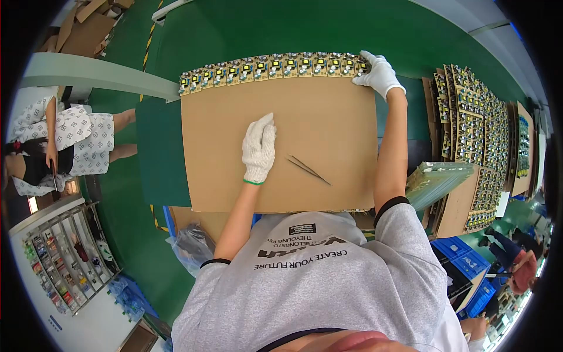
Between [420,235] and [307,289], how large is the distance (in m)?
0.179

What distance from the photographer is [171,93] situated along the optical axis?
37.2 cm

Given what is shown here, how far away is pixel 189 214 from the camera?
0.791 meters

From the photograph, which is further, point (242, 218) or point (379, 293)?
point (242, 218)

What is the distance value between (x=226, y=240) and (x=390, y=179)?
1.103ft

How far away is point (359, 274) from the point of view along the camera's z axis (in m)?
0.193

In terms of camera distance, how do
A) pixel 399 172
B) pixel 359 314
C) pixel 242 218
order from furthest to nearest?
pixel 242 218 → pixel 399 172 → pixel 359 314

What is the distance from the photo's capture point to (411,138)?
1.377ft

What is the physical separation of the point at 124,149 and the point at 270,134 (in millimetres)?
959

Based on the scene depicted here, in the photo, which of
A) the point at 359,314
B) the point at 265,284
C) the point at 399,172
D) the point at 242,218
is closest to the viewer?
the point at 359,314

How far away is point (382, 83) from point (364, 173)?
0.707 feet

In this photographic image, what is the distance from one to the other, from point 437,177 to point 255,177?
36.7 cm

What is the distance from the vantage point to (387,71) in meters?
0.280

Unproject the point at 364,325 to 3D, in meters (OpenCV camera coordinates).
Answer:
(0.086, 0.153, 0.124)

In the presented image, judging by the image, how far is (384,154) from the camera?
1.018ft

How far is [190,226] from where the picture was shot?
0.735 meters

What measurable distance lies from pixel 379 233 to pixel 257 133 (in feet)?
0.967

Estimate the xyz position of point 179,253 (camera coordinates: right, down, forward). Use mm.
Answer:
(-526, 394, 768)

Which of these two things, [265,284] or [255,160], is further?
[255,160]

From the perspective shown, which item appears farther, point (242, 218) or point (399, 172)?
point (242, 218)

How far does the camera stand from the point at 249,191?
0.373 m

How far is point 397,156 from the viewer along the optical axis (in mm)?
293

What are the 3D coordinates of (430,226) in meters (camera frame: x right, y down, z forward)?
(0.486, 0.158, 0.425)
